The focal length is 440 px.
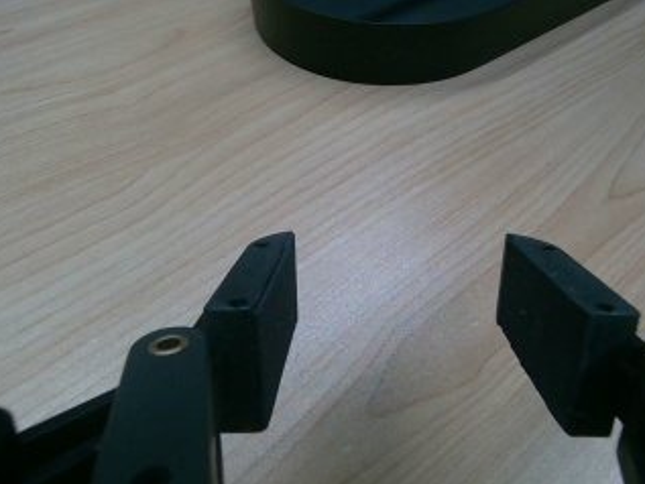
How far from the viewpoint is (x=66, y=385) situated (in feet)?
0.439

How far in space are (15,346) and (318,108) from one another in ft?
0.483

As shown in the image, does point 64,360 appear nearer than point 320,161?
Yes

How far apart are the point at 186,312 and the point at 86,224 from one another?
0.189 feet

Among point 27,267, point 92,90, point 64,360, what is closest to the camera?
point 64,360

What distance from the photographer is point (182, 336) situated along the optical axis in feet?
0.231

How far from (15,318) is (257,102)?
0.424 ft

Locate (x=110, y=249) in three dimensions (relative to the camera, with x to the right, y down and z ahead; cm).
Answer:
(-7.5, 0.3, 16.3)

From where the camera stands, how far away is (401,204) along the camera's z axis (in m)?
0.169

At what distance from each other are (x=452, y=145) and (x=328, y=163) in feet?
0.180

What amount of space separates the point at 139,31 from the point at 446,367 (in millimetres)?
242

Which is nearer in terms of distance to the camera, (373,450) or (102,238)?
(373,450)

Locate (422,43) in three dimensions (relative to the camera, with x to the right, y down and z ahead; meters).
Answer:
(0.046, -0.092, 0.200)

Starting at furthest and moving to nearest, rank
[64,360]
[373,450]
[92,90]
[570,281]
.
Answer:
[92,90], [64,360], [373,450], [570,281]

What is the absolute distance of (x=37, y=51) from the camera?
0.794 ft

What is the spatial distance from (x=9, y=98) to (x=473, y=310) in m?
0.230

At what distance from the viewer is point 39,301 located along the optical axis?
15.1cm

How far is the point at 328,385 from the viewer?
12.9 centimetres

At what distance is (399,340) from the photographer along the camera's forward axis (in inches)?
5.37

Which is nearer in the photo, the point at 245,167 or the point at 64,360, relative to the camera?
the point at 64,360

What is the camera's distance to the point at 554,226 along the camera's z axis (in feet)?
0.523

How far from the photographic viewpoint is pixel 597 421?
7.0 cm

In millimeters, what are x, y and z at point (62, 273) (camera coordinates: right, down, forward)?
(-89, 11, 158)
